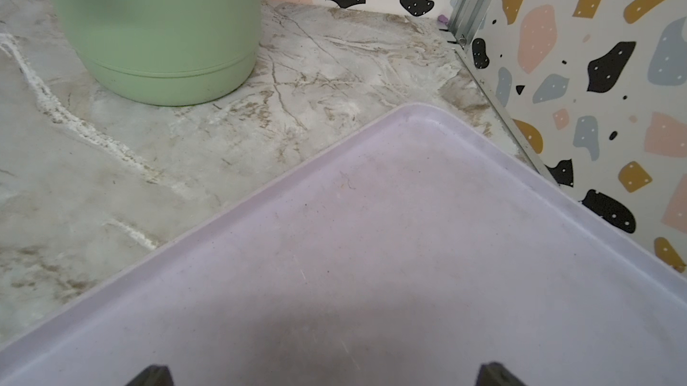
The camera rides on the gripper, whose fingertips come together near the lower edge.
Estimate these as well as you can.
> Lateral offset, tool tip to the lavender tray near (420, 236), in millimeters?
Right: 58 millimeters.
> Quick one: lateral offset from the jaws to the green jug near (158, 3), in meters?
Left: 0.095 meters.
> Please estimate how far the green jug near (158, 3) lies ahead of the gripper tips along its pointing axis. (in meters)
0.140 meters.
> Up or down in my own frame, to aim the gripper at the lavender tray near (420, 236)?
Down.
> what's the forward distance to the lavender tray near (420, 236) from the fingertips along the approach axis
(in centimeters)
10.9 centimeters.
